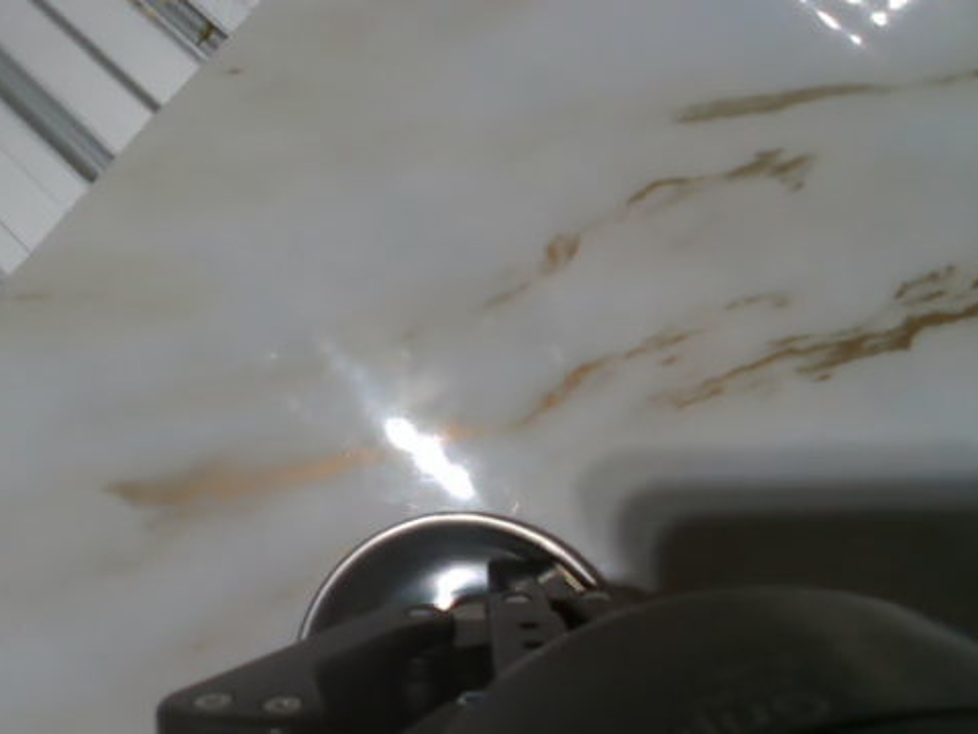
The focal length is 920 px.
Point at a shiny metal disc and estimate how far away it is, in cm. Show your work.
Location: (418, 563)
Edges: (321, 584), (560, 542)
Apparent size = sqrt((560 - 321)^2 + (584 - 542)^2) = 243 px
Real size ≈ 5.8 cm
Distance = focal length * real size / apparent size = 920 * 5.8 / 243 = 22.0 cm
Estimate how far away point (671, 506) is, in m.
0.218
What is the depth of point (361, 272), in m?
0.238
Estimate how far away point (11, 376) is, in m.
0.250
